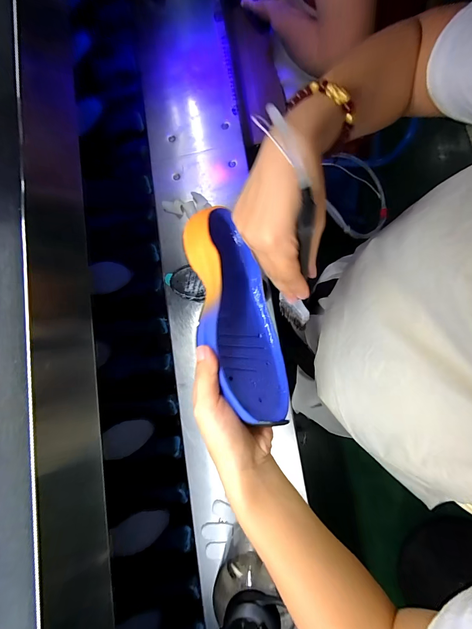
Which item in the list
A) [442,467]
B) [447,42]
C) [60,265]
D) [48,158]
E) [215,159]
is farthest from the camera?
[215,159]

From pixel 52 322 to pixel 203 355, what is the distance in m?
0.56

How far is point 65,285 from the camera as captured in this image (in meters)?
0.68

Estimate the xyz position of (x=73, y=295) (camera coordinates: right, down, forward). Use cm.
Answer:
(-37.4, -4.5, 68.9)

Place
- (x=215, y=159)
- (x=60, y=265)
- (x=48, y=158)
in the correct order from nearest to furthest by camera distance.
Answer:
(x=48, y=158) → (x=60, y=265) → (x=215, y=159)

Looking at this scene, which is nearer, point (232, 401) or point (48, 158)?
point (232, 401)

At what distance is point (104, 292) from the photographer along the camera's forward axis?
728 mm

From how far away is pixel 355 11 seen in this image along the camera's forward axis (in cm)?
53.1

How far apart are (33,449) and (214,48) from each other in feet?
3.33

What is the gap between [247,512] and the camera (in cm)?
22.7

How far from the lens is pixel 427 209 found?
0.24 metres

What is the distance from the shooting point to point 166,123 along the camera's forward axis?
779mm

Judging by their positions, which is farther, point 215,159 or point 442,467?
point 215,159

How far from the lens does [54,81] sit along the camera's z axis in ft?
2.17

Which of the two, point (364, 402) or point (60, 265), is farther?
point (60, 265)

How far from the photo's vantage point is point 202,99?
78.5 centimetres

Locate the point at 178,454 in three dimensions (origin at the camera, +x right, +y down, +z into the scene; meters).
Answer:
(-0.131, 0.317, 0.678)

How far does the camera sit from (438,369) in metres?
0.20

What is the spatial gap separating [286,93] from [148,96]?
0.37 m

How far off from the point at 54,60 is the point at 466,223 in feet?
3.02

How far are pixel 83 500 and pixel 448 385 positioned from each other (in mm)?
736

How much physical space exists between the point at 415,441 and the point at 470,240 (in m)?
0.14

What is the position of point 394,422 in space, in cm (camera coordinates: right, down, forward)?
(12.4, 8.4, 23.5)
